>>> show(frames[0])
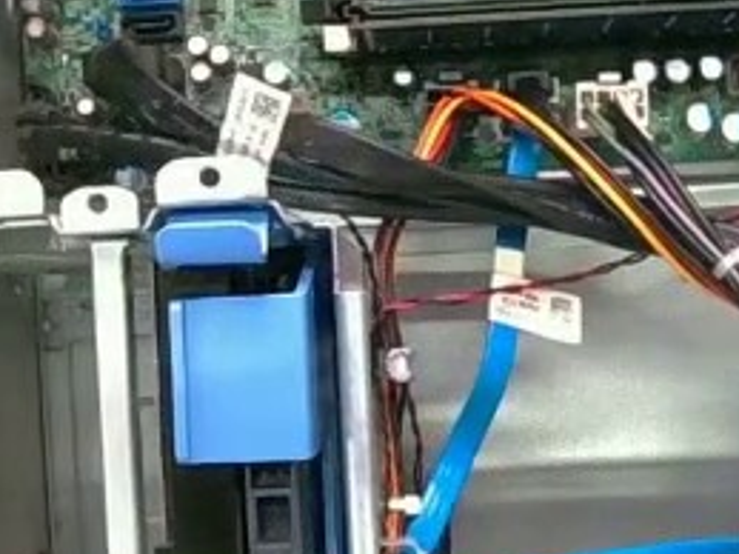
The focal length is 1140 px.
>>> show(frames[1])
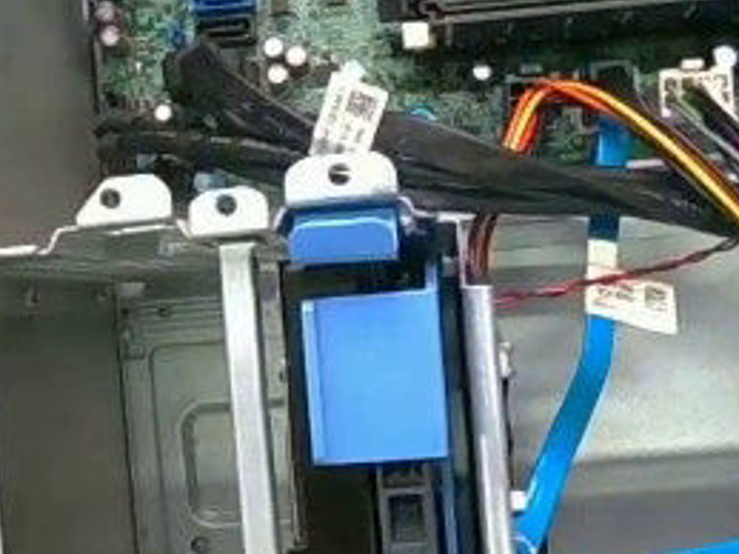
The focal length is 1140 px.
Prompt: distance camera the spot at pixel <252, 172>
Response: approximately 0.265 m

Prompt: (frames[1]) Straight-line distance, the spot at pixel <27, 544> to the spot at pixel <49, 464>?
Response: approximately 0.027 m

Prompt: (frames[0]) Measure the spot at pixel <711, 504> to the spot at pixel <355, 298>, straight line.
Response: approximately 0.186 m

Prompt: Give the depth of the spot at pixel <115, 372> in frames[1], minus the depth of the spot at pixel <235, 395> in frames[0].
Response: 0.145 m

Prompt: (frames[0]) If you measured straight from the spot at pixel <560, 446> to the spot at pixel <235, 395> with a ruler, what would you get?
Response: approximately 0.176 m

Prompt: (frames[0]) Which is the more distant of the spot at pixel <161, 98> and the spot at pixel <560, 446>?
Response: the spot at pixel <560, 446>

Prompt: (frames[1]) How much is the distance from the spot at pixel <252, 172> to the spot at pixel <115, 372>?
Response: approximately 0.089 m

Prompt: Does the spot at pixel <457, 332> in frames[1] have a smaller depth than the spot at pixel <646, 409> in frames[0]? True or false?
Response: true

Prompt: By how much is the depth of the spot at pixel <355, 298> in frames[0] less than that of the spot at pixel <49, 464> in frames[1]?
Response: 0.067 m

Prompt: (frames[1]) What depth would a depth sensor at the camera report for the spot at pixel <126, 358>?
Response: approximately 0.330 m

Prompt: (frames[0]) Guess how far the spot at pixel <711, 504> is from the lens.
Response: approximately 0.329 m

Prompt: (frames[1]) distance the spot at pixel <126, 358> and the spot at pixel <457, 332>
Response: approximately 0.168 m

